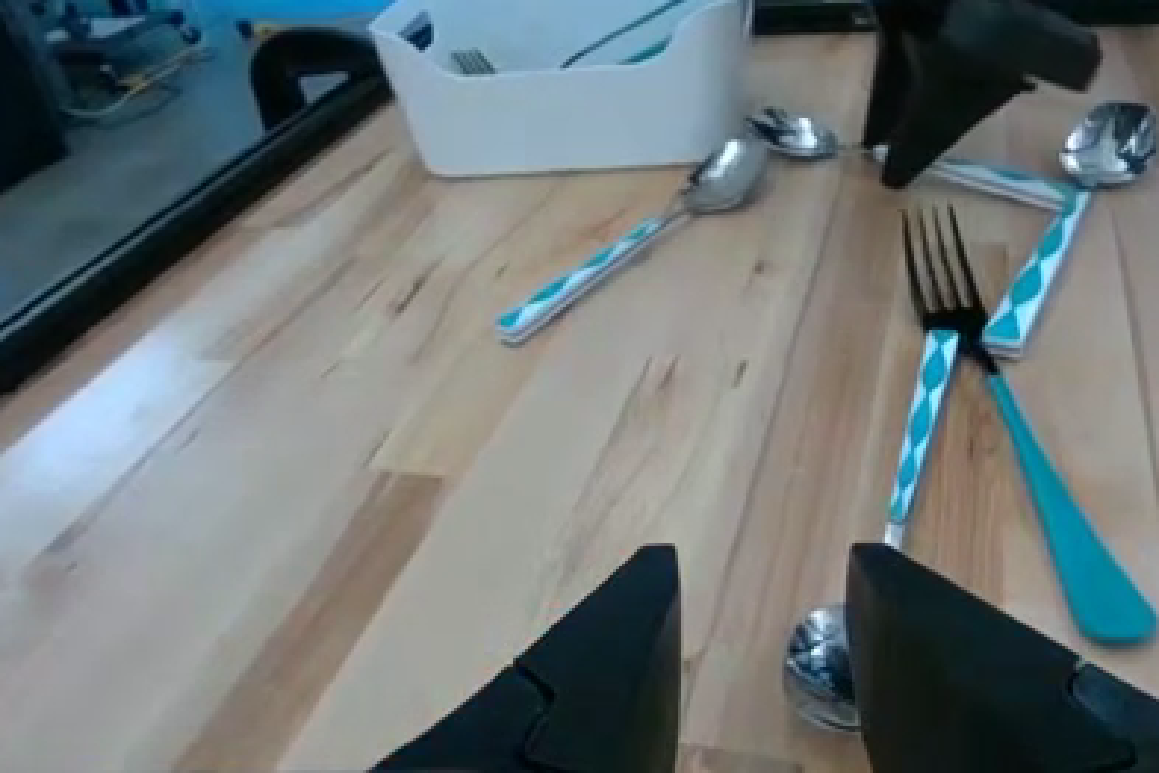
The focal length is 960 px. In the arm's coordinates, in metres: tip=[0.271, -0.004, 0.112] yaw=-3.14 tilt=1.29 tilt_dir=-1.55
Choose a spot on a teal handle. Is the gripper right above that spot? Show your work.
Teal handle: pixel (1116, 618)
Where the gripper would land: below the picture
Gap right in the picture ≈ 0.095 m
Gap up in the picture ≈ 0.092 m
Picture right, in the arm's axes = (cos(yaw), sin(yaw)) = (cos(-3.14), sin(-3.14)) = (-1.000, -0.002)
Picture up, in the arm's axes = (-sin(yaw), cos(yaw)) = (0.002, -1.000)
Move = gap right × picture right + gap up × picture up = 0.095 × (-1.000, -0.002) + 0.092 × (0.002, -1.000) = (-0.095, -0.092) m
Goal = tip + move = (0.271, -0.004) + (-0.095, -0.092) = (0.176, -0.096) m
Length of the move = √((-0.095)² + (-0.092)²) = 0.132 m
Lined up (within 0.02 m)? 0.132 ≥ 0.02, so no
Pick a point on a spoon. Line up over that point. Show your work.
Spoon: pixel (721, 181)
Where the gripper would land: below the picture
Gap right in the picture ≈ 0.004 m
Gap up in the picture ≈ 0.358 m
Picture right, in the arm's axes = (cos(yaw), sin(yaw)) = (cos(-3.14), sin(-3.14)) = (-1.000, -0.002)
Picture up, in the arm's axes = (-sin(yaw), cos(yaw)) = (0.002, -1.000)
Move = gap right × picture right + gap up × picture up = 0.004 × (-1.000, -0.002) + 0.358 × (0.002, -1.000) = (-0.003, -0.358) m
Goal = tip + move = (0.271, -0.004) + (-0.003, -0.358) = (0.268, -0.362) m
Length of the move = √((-0.003)² + (-0.358)²) = 0.358 m
Lined up already (within 0.02 m)? 0.358 ≥ 0.02, so no
